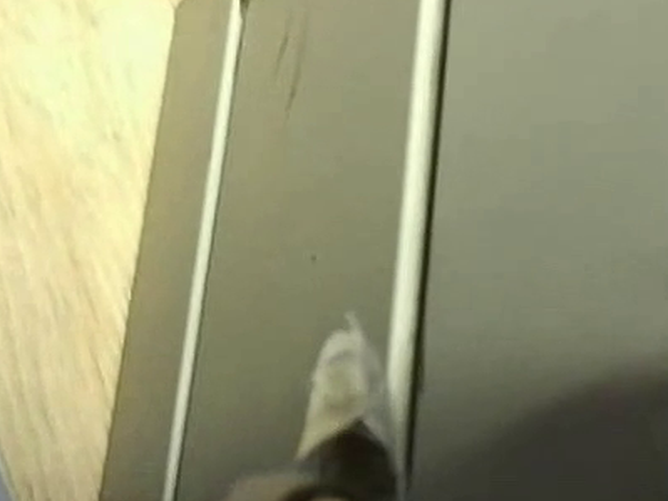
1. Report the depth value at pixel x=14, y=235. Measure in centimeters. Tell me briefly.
Roughly 34.6 centimetres from the viewpoint.
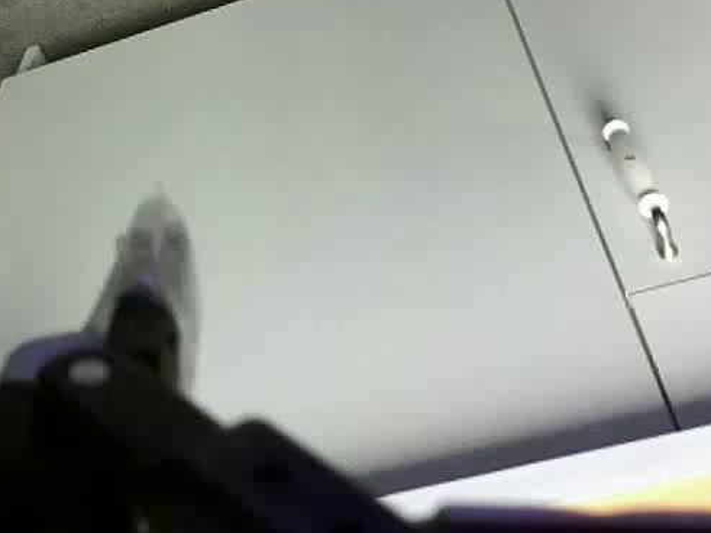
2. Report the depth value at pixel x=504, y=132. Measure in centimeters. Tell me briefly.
Roughly 93.4 centimetres from the viewpoint.
